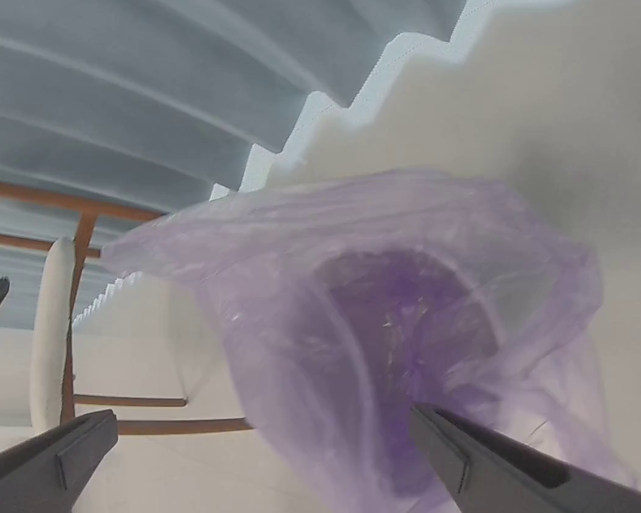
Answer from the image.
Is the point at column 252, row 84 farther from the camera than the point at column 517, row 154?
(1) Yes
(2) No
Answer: (1)
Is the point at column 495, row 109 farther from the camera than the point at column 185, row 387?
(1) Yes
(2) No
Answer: (2)
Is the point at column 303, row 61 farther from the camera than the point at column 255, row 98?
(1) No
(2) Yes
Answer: (1)
